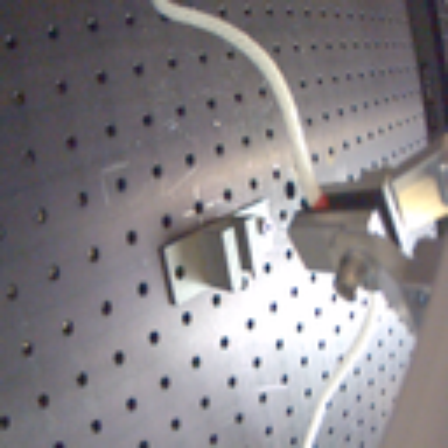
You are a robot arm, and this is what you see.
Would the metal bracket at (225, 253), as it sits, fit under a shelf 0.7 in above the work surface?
No
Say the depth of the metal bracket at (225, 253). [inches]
8.5 in
